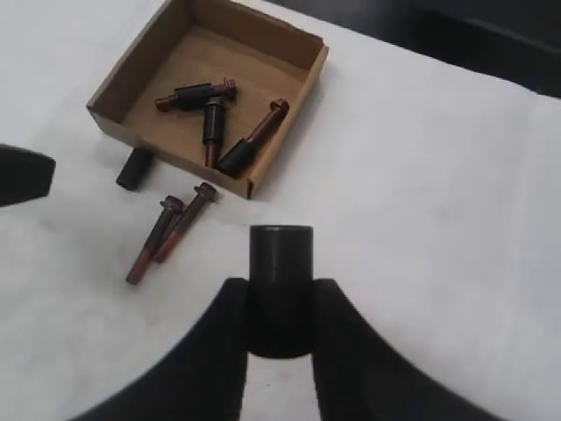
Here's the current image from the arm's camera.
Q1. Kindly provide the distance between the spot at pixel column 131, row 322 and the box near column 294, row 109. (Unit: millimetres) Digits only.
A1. 212

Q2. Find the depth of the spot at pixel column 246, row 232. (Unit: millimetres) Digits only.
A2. 360

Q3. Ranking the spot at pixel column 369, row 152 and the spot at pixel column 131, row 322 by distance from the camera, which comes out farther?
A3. spot at pixel column 369, row 152

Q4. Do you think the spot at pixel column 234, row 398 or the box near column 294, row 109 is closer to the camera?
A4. spot at pixel column 234, row 398

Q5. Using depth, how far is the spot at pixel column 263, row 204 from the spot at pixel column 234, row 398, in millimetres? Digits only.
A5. 281

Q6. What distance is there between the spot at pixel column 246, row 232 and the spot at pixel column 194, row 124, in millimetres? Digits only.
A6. 114

